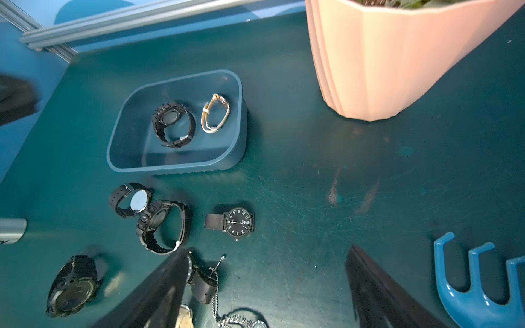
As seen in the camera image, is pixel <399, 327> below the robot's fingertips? yes
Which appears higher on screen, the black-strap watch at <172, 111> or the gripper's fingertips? the black-strap watch at <172, 111>
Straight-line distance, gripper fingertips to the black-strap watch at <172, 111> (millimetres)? 338 millimeters
